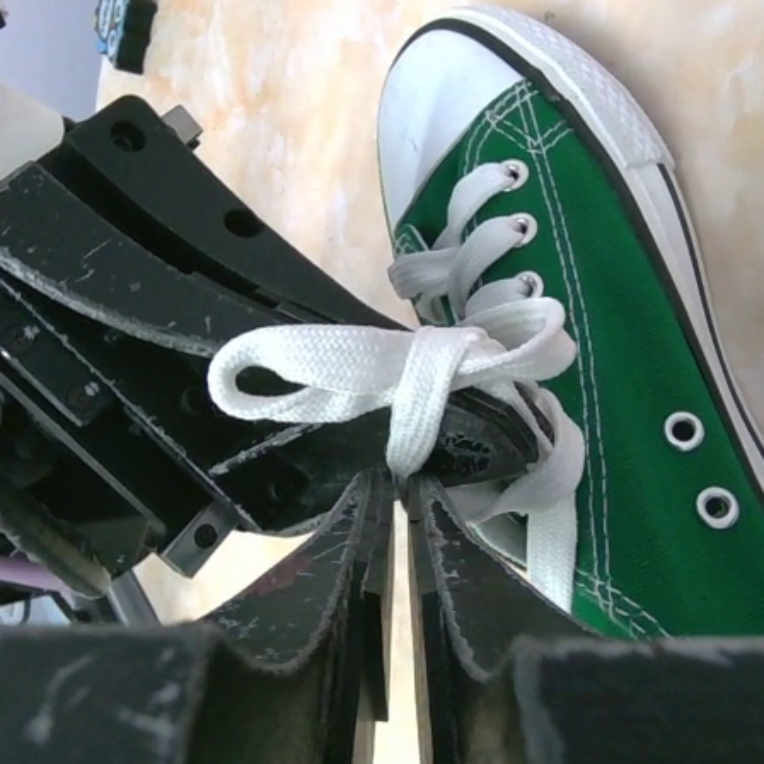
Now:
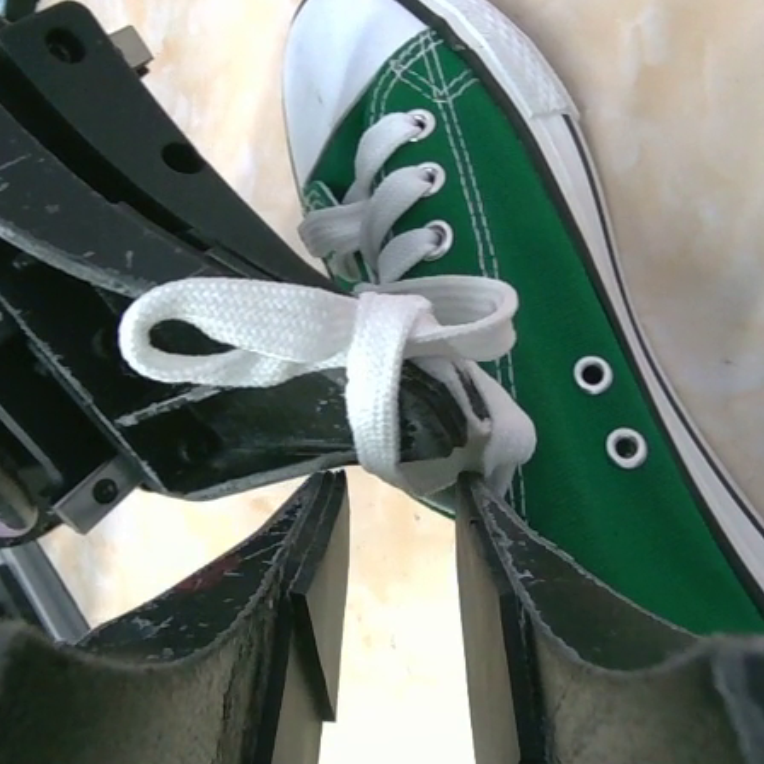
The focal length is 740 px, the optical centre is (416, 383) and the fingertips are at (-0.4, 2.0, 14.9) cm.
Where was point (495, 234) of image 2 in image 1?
[586, 286]
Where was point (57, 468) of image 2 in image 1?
[159, 518]
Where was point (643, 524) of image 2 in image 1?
[734, 588]
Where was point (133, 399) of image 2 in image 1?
[223, 449]
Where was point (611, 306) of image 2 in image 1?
[704, 359]
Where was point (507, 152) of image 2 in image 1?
[600, 203]
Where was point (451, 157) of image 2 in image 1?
[543, 208]
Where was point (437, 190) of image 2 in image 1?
[529, 241]
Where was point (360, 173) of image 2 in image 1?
[452, 220]
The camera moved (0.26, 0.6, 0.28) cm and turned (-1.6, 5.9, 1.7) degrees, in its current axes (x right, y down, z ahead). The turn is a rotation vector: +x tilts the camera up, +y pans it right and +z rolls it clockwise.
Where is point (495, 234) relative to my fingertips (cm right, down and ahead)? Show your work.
Same point in image 1: (586, 286)
Lens distortion: small
Without the rotation = (586, 286) rotated by (1.6, -5.9, -1.7) degrees = (505, 263)
Parallax in y = 263 − 234 = 29 px
Pixels from centre = 263 − 383 = -120 px
Depth = (focal length × move down − pixels from centre × move ahead) ÷ parallax = (740 × 0.6 − (-120) × 0.28) ÷ 29 = (444 − (-33.6)) ÷ 29 = 477.6 ÷ 29 = 16.5 cm
Right of the camera = (x − centre x) × depth ÷ focal length = (495 − 416) × 16.5 ÷ 740 = 1.8 cm
Down from the camera = (y − centre y) × depth ÷ focal length = (234 − 383) × 16.5 ÷ 740 = -3.3 cm
From the fingertips = (right, down, depth) − fingertips = (1.8, -3.3, 16.5) − (-0.4, 2.0, 14.9) = (2.2, -5.3, 1.6) cm
Would closing now pinch that exact spot? no
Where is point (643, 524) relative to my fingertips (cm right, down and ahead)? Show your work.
Same point in image 1: (734, 588)
Lens distortion: small
Without the rotation = (734, 588) rotated by (1.6, -5.9, -1.7) degrees = (651, 551)
Parallax in y = 551 − 524 = 27 px
Pixels from centre = 551 − 383 = 168 px
Depth = (focal length × move down − pixels from centre × move ahead) ÷ parallax = (740 × 0.6 − 168 × 0.28) ÷ 27 = (444 − 47.04) ÷ 27 = 396.96 ÷ 27 = 14.7 cm
Right of the camera = (x − centre x) × depth ÷ focal length = (643 − 416) × 14.7 ÷ 740 = 4.5 cm
Down from the camera = (y − centre y) × depth ÷ focal length = (524 − 383) × 14.7 ÷ 740 = 2.8 cm
From the fingertips = (right, down, depth) − fingertips = (4.5, 2.8, 14.7) − (-0.4, 2.0, 14.9) = (4.9, 0.8, -0.2) cm
Would closing now pinch that exact spot? maybe
